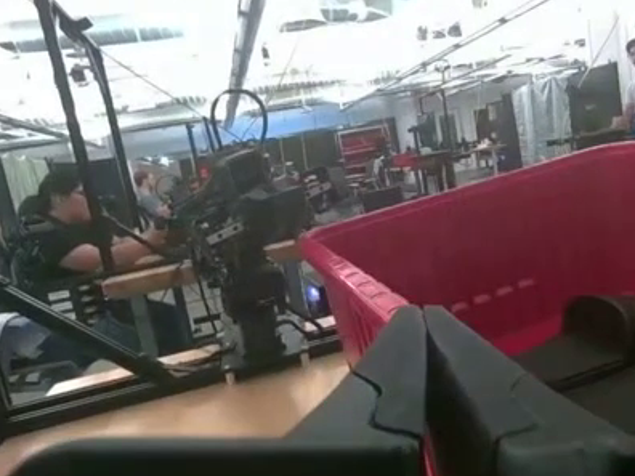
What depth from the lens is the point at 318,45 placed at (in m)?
5.31

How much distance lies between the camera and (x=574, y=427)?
0.06 meters

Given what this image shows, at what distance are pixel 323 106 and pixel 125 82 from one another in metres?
1.83

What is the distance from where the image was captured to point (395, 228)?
0.62 m

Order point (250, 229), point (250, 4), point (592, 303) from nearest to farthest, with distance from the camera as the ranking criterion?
point (592, 303), point (250, 229), point (250, 4)

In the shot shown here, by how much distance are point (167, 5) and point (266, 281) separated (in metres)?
4.83

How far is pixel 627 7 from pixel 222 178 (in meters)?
5.42

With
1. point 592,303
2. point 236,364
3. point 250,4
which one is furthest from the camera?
point 250,4

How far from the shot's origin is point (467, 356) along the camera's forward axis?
0.08 metres

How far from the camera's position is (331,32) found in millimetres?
5313

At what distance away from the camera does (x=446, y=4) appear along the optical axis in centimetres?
541.6

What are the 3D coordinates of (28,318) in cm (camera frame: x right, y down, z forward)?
(-38.1, 10.7, 73.0)

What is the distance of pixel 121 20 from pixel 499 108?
3658 millimetres

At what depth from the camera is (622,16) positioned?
4660 millimetres

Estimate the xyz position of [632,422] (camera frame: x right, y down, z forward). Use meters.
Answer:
(0.239, 0.140, 0.367)

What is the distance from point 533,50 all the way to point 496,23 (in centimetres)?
49.0

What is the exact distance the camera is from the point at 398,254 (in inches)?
24.45

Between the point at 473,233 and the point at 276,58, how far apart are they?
4.97 metres

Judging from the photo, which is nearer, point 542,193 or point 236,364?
point 542,193

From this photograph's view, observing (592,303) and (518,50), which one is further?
(518,50)

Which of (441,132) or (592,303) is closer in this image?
(592,303)

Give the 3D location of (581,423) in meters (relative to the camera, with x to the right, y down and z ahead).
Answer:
(0.031, 0.022, 0.057)

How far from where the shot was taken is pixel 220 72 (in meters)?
5.13
